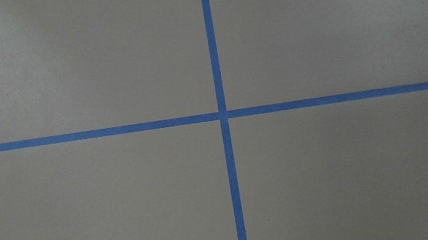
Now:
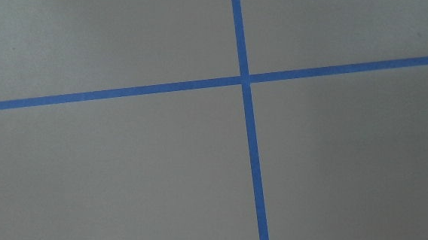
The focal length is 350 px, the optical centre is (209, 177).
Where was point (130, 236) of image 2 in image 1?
out of view
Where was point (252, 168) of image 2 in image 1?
[232, 198]
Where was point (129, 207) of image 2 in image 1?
[118, 239]
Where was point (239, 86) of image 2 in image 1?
[218, 121]
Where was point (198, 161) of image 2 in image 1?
[181, 193]
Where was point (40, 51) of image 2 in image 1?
[31, 96]
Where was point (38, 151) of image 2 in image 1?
[30, 190]
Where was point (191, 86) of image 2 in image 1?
[173, 124]
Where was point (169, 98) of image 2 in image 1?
[153, 135]
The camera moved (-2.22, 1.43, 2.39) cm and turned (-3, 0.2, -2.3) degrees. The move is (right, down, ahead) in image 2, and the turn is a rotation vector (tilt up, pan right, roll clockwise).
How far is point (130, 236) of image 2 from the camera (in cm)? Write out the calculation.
In image 1: out of view, so can't triangulate
Depth ≈ 38.6 cm
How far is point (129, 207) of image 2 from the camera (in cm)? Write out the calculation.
In image 1: (118, 239)
Lens distortion: small
With the camera's turn undone = (118, 239) rotated by (3, -0.2, 2.3) degrees = (115, 217)
Shift in x = 115 - 129 = -14 px
Pixels from centre = 115 - 209 = -94 px
Depth = (focal length · move right - pixels from centre · move ahead) / shift = (350 · (-2.22) - (-94) · 2.39) / (-14) = (-777 - (-224.66)) / (-14) = -552.34 / (-14) = 39.5 cm
